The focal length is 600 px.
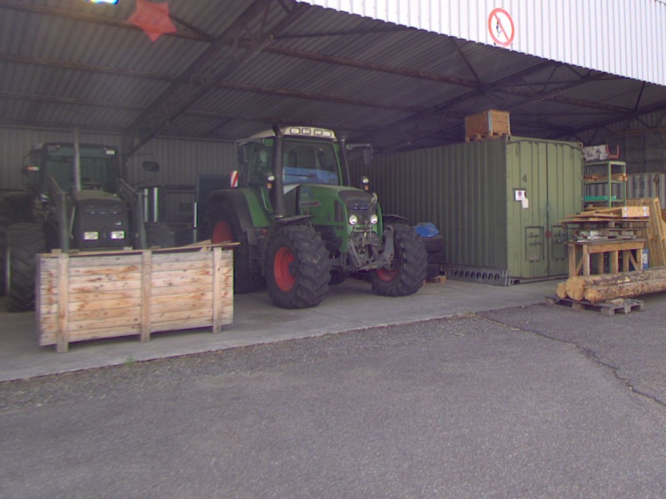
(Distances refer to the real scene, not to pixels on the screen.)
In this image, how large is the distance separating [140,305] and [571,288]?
573cm

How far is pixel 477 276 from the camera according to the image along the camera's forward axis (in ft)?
40.2

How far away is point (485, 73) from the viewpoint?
15.7m

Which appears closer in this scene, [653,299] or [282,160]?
[653,299]

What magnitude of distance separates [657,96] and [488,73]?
7.43 m

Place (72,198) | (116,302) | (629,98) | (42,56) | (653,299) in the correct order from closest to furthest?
1. (116,302)
2. (653,299)
3. (72,198)
4. (42,56)
5. (629,98)

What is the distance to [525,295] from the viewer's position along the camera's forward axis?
9.85 meters

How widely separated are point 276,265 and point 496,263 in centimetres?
467

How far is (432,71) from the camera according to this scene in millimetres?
15402

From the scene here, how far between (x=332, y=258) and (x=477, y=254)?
13.2ft

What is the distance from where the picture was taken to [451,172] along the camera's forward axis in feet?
42.5

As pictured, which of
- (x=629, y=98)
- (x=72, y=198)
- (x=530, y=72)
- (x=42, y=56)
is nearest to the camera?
(x=72, y=198)

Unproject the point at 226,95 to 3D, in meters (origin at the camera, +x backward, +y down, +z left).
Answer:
(-16.92, -4.11, 2.88)

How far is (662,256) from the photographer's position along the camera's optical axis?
1250 cm

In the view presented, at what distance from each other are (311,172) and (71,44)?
5944mm

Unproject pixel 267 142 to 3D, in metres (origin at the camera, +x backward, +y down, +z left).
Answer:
(-10.64, -1.80, 1.11)

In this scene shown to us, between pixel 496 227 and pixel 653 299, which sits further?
pixel 496 227

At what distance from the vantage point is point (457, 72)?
15.5 m

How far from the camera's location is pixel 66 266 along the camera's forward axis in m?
6.83

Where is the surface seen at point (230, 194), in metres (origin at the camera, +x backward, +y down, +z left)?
(-10.96, -0.94, 1.78)

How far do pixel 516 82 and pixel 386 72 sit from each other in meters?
3.94

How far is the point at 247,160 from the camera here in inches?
453

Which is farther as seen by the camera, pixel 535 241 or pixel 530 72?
pixel 530 72
